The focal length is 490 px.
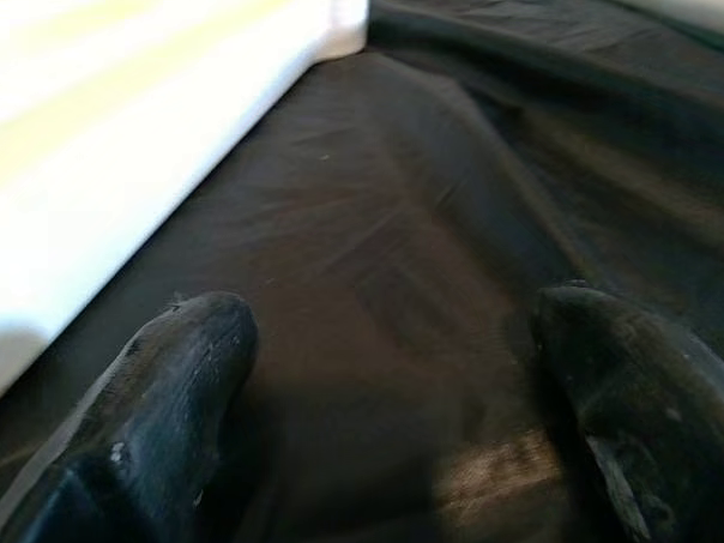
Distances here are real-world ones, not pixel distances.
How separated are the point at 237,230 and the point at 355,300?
0.046 metres

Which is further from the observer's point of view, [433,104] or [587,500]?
[433,104]

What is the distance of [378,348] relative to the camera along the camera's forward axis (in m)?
0.114

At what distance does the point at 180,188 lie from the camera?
0.157 m

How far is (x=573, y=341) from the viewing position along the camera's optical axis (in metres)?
0.088

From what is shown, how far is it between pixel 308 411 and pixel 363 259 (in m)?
0.051

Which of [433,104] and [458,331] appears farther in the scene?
[433,104]

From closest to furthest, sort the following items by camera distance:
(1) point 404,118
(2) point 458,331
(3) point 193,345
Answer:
(3) point 193,345 → (2) point 458,331 → (1) point 404,118

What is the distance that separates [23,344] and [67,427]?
60mm

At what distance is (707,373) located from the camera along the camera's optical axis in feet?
0.209

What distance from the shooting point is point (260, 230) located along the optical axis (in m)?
0.146

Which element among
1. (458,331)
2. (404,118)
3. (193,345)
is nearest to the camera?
(193,345)

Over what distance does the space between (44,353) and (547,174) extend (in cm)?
15.4

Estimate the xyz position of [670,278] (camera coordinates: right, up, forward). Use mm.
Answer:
(85, -2, 135)

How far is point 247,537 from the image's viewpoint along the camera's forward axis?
8.5 centimetres

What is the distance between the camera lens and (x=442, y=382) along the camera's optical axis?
0.105 metres

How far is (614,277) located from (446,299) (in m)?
0.045

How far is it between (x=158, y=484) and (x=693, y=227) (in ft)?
0.524

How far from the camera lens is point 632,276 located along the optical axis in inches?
5.20

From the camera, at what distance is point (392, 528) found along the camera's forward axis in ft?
0.288

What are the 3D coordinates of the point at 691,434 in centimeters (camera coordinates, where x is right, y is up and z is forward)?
(4.2, -2.1, 6.2)

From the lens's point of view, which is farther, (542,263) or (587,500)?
(542,263)

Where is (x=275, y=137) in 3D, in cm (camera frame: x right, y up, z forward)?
(-3.5, 5.4, 19.3)
